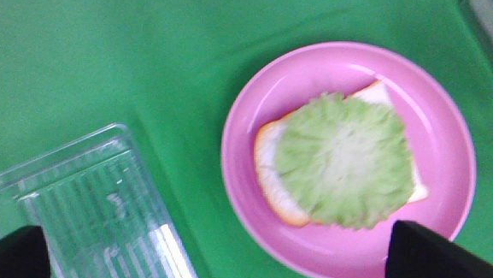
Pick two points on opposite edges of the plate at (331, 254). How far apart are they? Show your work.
Actual span ≈ 20.4 cm
Edge pixels: (244, 224), (449, 96)
Span in the image = √((449 - 244)² + (224 - 96)²) = 242 px
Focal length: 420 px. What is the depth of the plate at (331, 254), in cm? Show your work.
Depth = focal length × actual span / span in the image = 420 × 20.4 / 242 = 35.4 cm
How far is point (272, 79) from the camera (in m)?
0.378
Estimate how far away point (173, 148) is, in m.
0.391
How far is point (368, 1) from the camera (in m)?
0.402
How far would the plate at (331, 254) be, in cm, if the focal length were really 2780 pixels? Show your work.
Depth = focal length × actual span / span in the image = 2780 × 20.4 / 242 = 234.3 cm
